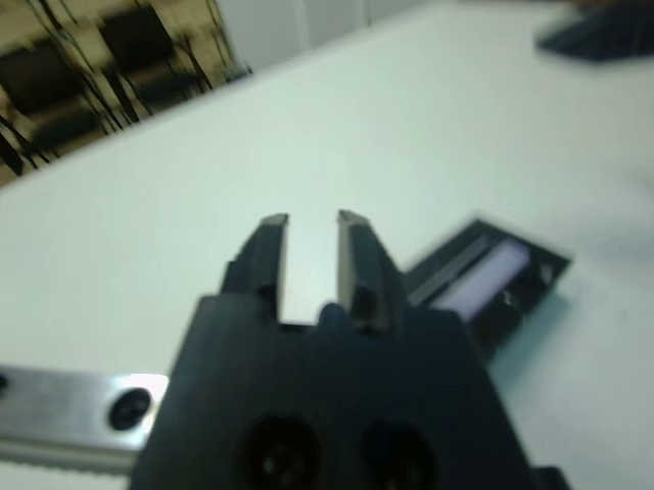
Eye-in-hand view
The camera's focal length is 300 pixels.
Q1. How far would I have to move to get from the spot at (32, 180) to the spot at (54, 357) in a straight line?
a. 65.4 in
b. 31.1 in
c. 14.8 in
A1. c

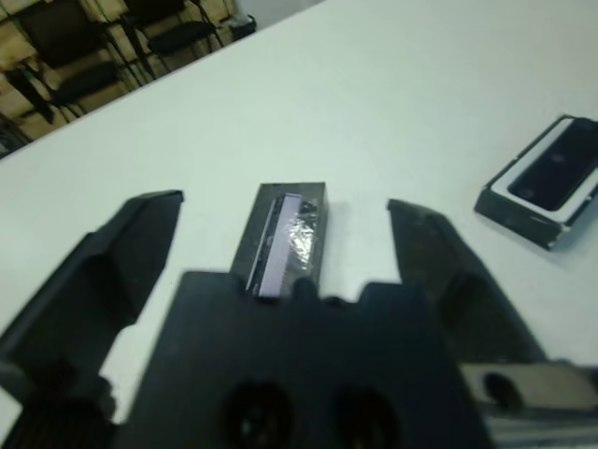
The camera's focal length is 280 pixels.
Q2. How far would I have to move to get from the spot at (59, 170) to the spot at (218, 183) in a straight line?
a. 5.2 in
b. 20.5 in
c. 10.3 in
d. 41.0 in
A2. c

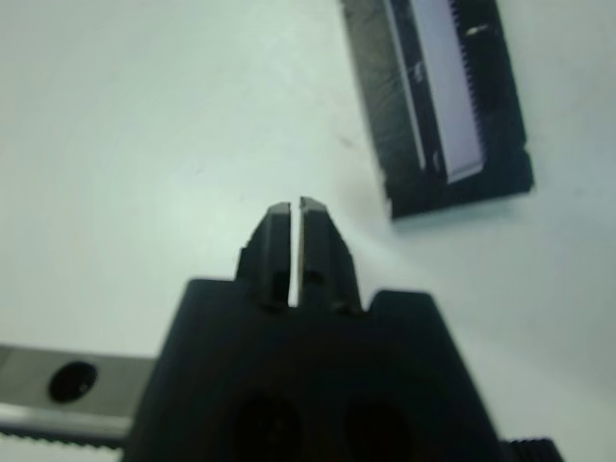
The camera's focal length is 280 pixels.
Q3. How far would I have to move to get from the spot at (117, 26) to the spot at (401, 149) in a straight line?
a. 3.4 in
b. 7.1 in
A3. b

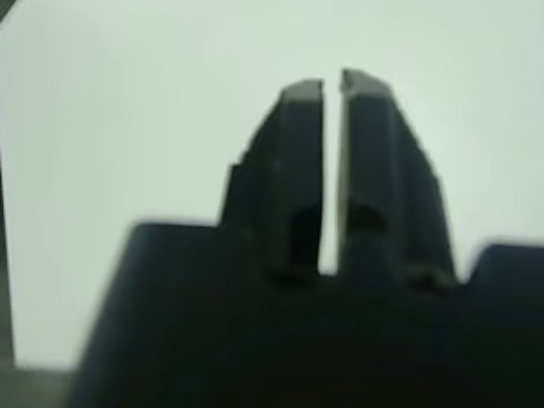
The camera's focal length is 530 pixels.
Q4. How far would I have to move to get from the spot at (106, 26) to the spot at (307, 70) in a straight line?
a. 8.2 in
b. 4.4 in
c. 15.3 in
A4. a

